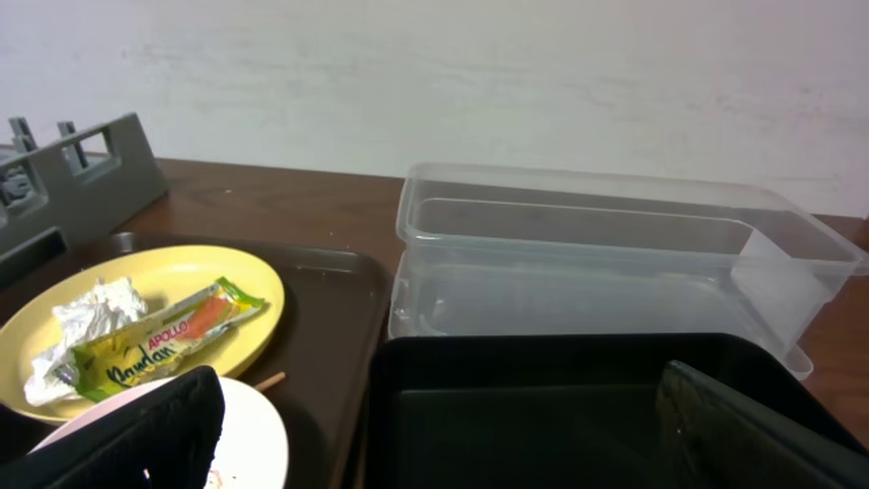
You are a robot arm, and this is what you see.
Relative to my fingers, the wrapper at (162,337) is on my left.
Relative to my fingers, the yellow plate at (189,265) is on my left.
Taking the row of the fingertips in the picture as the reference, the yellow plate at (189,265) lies above it.
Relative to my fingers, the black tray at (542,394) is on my right.
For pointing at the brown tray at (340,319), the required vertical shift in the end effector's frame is down.
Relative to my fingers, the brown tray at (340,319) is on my left.
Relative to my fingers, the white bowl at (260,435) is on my left.
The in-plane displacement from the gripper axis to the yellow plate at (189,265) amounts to 21.5 cm to the left and 10.9 cm down.
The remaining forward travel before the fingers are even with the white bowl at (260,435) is 9.1 cm.
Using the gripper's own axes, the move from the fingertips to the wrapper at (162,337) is 18.7 cm to the left, 11.4 cm down and 17.5 cm forward.
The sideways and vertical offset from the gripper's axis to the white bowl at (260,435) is 8.8 cm to the left and 11.2 cm down.
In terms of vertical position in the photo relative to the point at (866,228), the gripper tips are further down.
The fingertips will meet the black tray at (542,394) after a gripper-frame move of 7.7 cm to the right, 15.2 cm down and 16.3 cm forward.
